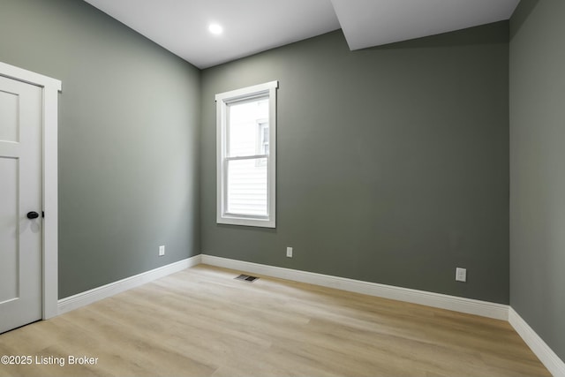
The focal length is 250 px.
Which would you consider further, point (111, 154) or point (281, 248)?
point (281, 248)

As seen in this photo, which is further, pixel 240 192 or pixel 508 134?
pixel 240 192

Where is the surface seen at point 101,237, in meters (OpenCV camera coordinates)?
(-1.91, 0.52, 2.59)

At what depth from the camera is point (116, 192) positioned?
2.74m

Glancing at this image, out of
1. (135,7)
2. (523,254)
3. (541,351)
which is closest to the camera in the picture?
(541,351)

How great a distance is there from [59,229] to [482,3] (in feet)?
13.7

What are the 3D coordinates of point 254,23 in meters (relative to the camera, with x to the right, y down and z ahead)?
(-0.32, -1.87, 2.79)

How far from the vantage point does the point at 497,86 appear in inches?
87.7

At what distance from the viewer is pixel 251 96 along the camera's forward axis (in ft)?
11.4

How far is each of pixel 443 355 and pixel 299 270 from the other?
65.0 inches

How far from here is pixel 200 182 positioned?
3.86m

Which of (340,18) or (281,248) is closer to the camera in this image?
(340,18)

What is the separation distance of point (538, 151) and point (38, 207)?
3.99m

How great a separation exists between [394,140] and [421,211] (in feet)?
2.56

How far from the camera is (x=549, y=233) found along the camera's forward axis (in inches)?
64.2

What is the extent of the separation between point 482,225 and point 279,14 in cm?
292

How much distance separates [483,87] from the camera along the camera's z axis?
227 cm

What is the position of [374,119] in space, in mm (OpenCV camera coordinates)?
(1009, -753, 2693)

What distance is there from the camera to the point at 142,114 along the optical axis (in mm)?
3014

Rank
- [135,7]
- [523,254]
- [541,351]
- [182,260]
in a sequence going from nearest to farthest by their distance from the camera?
[541,351] < [523,254] < [135,7] < [182,260]

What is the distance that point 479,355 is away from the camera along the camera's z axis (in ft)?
5.65

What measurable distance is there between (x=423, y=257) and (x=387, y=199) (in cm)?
67

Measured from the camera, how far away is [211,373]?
1.54 meters
